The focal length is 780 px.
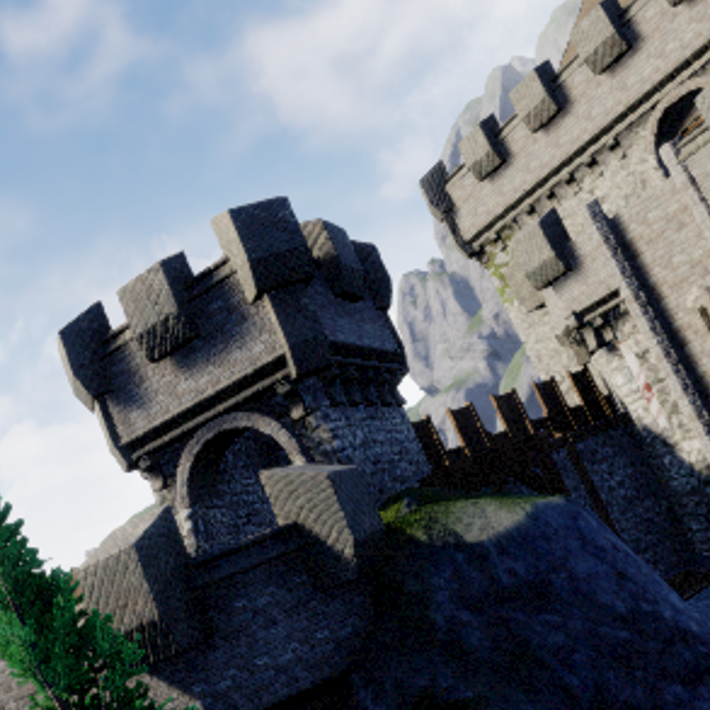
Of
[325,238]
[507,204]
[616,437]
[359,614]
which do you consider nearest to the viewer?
[359,614]

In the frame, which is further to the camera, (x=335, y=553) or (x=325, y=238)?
(x=325, y=238)

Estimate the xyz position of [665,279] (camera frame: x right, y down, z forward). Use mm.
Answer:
(8890, -2047, 24680)

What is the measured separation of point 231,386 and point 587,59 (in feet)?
64.0

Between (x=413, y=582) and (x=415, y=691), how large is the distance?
6.41ft

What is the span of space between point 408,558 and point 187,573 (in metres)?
4.06

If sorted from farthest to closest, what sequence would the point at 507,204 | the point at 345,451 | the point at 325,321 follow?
the point at 507,204 > the point at 325,321 > the point at 345,451

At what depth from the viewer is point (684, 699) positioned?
1277cm

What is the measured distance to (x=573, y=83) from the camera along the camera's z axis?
3004cm

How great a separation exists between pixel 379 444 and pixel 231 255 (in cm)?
534

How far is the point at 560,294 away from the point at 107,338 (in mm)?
15445

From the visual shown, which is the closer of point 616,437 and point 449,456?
point 449,456

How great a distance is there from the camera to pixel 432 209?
117 feet

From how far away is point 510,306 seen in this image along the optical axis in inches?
1345

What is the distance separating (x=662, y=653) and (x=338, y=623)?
5420 millimetres

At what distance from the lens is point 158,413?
17.0 m

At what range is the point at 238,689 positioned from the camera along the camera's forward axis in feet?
38.4

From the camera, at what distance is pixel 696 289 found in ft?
78.6

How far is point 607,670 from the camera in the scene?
499 inches

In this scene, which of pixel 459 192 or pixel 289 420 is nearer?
pixel 289 420

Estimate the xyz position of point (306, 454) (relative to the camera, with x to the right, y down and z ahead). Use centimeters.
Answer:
(-110, 212, 1591)

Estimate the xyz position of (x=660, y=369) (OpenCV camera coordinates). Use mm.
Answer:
(9064, 611, 25265)

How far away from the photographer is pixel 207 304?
54.7ft
